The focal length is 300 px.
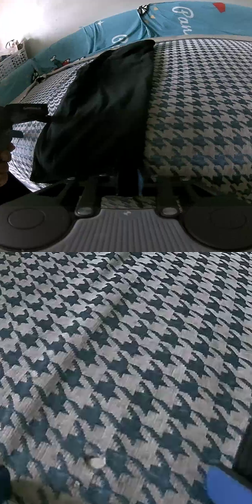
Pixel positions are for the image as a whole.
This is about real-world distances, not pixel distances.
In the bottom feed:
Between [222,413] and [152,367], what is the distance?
0.187ft

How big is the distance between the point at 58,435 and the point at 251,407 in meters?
0.12

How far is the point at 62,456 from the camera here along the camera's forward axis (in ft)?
0.52

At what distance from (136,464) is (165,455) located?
0.057 ft

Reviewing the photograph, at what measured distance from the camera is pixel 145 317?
9.79 inches

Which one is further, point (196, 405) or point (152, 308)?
point (152, 308)

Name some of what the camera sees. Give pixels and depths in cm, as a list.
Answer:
- bed cover [60, 340]: 21.8 cm

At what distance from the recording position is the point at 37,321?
9.35 inches

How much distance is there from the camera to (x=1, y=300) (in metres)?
0.26

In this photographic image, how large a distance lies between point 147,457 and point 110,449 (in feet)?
0.07

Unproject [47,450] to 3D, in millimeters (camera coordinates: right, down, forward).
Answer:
(-43, 40, 159)

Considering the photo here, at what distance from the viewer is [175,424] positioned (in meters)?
0.17

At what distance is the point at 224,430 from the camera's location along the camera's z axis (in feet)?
0.57

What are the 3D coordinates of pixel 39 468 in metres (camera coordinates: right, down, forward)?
(-0.046, 0.048, 0.151)

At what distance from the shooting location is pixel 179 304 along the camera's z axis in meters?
0.26

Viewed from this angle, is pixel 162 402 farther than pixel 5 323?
No

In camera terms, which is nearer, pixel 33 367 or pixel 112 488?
pixel 112 488

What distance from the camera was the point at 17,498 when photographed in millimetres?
140
